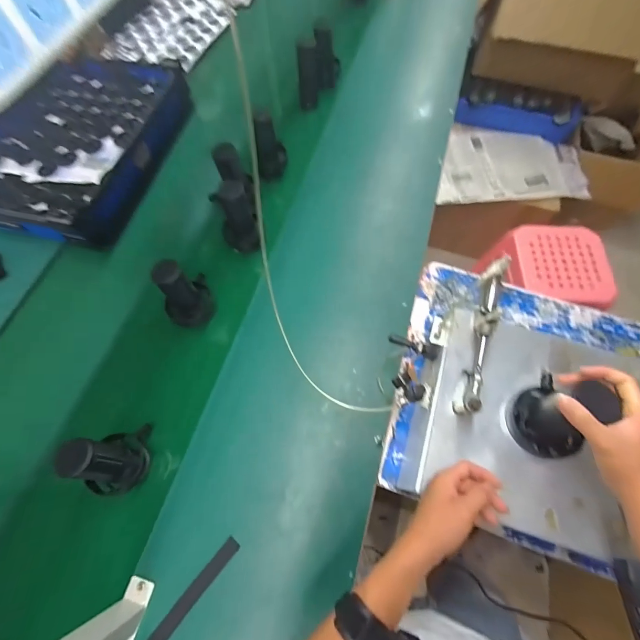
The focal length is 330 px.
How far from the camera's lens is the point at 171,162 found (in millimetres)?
941

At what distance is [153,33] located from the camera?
1184mm

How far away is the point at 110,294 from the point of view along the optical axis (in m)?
0.792

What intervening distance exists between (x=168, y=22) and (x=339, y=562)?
1.719m

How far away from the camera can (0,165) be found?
90.9 centimetres

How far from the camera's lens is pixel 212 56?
48.84 inches

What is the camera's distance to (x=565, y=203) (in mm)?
1317

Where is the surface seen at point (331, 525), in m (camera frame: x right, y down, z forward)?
(0.020, 0.356, 0.578)

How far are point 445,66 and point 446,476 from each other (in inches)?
48.87

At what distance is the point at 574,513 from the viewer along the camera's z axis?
44.9 centimetres

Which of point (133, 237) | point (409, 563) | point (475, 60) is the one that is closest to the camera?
point (409, 563)

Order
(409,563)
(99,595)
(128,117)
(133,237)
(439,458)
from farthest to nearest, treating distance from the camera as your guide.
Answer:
(128,117)
(133,237)
(99,595)
(439,458)
(409,563)

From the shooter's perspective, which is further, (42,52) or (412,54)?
(412,54)

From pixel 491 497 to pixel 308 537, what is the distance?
33.2cm

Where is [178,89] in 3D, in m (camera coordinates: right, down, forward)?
(-0.404, -0.654, 0.950)

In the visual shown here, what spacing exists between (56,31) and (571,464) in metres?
0.693

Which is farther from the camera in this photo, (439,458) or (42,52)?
(439,458)

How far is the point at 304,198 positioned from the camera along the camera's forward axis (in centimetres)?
89.1

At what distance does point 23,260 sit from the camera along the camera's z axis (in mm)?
827

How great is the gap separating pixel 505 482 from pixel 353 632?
276mm

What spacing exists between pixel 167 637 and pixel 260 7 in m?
2.116

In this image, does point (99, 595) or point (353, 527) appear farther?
point (99, 595)

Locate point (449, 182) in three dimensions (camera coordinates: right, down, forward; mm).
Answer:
(517, -548, 1335)
